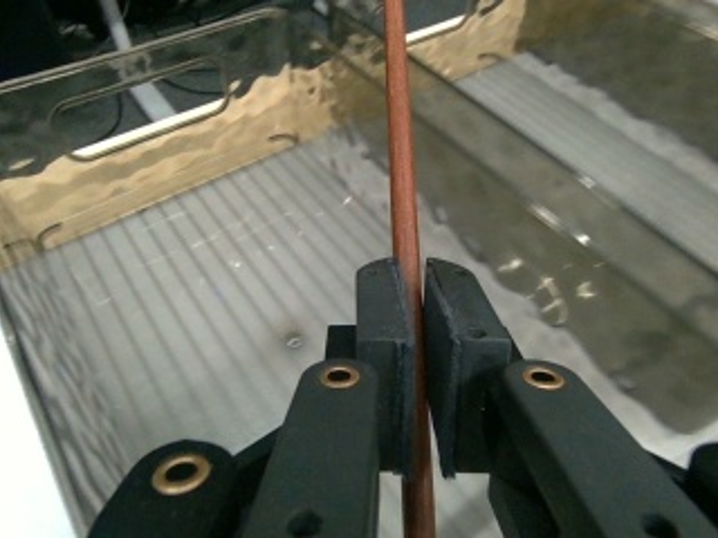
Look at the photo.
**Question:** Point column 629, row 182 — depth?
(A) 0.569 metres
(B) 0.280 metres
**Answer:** (B)

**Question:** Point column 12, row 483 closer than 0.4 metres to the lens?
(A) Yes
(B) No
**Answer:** (A)

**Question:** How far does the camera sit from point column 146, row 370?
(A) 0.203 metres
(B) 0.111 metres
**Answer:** (A)

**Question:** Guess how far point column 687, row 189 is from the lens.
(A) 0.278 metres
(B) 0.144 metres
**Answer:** (A)

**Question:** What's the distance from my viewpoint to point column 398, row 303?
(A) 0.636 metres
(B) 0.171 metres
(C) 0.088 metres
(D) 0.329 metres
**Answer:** (C)

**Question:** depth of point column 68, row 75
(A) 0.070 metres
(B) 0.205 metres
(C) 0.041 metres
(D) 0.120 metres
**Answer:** (B)

